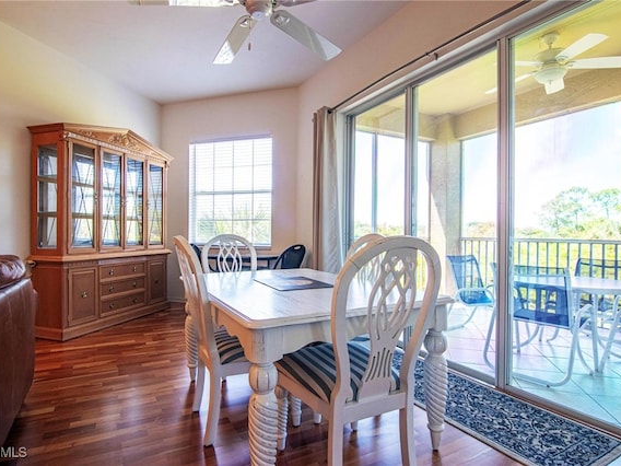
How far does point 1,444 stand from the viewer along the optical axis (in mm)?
1404

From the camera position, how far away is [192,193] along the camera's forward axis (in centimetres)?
475

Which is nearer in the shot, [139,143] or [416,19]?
[416,19]

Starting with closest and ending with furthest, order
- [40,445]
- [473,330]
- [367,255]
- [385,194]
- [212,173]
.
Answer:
[367,255]
[40,445]
[473,330]
[385,194]
[212,173]

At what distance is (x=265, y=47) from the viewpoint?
3.33 meters

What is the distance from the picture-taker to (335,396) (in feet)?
3.90

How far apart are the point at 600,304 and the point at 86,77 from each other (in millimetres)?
4917

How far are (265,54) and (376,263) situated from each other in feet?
8.38

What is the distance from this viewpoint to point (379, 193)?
3.45 m

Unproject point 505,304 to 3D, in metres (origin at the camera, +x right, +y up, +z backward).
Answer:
(1.20, -0.44, -2.15)

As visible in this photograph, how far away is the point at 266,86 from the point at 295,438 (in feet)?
12.9

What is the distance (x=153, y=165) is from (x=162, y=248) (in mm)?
1035

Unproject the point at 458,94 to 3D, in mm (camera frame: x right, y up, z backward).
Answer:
(1131, 1059, -2667)

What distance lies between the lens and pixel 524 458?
4.96 ft

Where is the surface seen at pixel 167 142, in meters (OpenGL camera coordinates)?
(-2.03, 1.28, -4.83)

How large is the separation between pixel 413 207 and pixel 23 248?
11.6 feet

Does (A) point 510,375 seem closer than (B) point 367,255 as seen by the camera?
No

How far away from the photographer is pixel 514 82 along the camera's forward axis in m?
2.15

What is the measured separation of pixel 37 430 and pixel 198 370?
79 cm

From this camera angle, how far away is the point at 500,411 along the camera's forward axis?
74.8 inches

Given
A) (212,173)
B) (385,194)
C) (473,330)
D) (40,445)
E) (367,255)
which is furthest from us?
(212,173)

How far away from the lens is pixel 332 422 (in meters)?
1.18

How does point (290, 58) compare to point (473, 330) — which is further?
point (290, 58)
